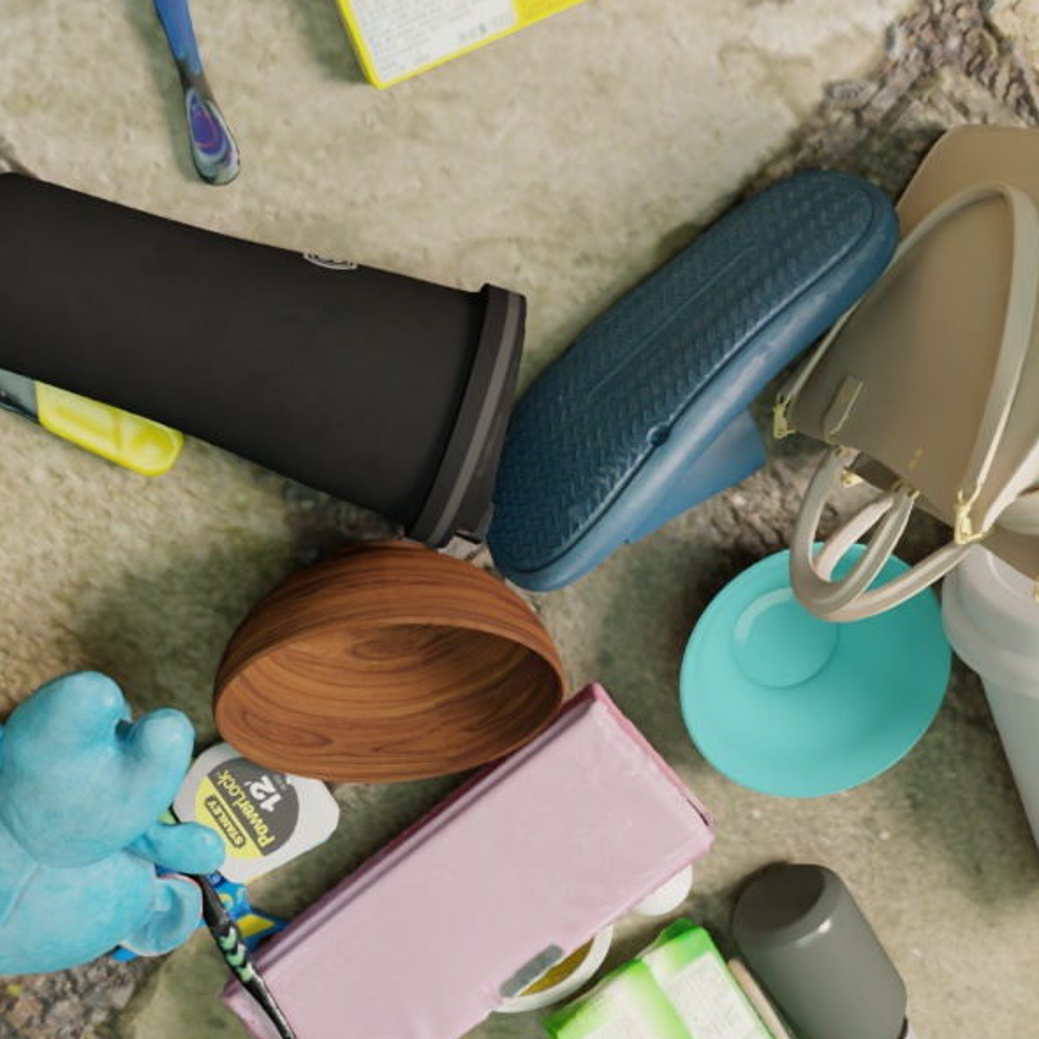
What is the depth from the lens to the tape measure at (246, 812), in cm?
74.1
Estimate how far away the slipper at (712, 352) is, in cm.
66.1
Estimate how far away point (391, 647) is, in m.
0.654
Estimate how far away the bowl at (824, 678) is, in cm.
73.0
